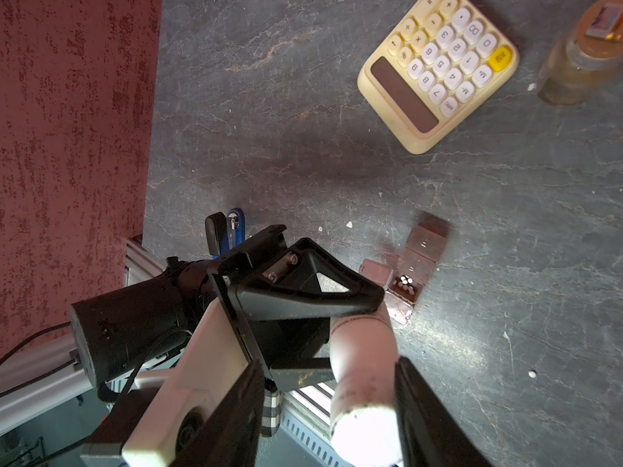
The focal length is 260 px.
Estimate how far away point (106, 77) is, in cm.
53.8
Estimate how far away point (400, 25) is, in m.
0.298
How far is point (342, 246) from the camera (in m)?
0.383
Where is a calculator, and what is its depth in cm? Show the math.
Position in the image: (439, 65)
Edge pixels: (395, 27), (473, 111)
Apparent size = √((473 - 395)² + (111 - 27)²) = 115 px
Actual size ≈ 12.6 cm
Depth = focal length · actual size / apparent size = 260 · 12.6 / 115 = 28.5 cm
